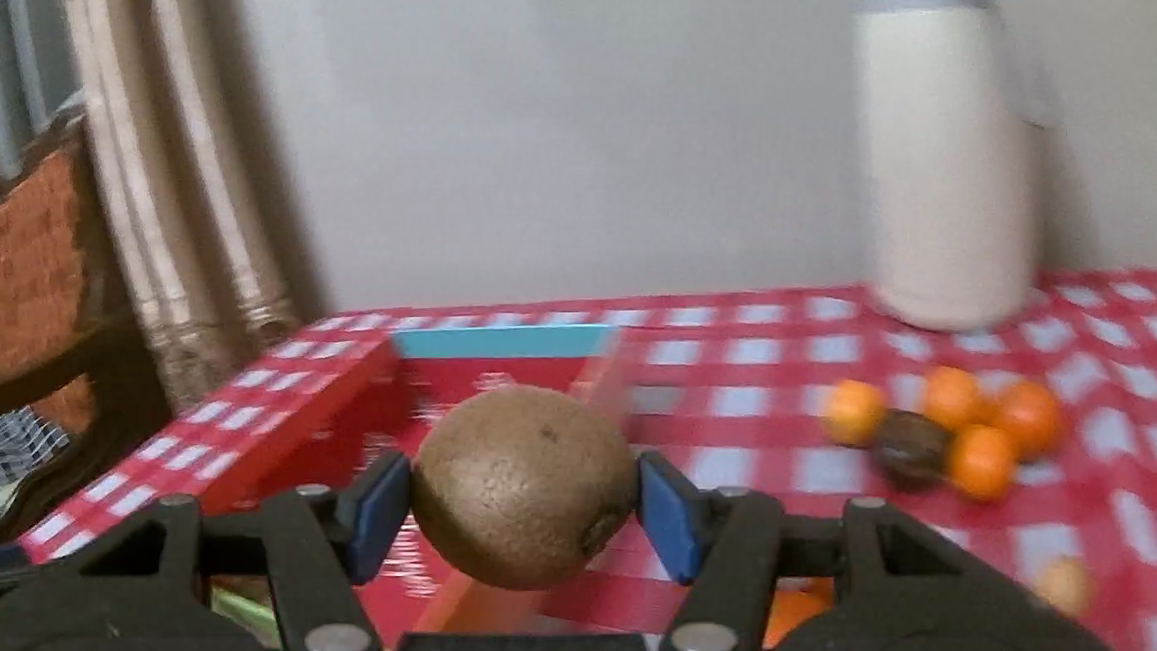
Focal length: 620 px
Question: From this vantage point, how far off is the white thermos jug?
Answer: About 11.7 inches.

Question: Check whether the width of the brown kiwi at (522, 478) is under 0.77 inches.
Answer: no

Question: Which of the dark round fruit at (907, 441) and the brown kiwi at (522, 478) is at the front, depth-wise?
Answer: The brown kiwi, it seems.

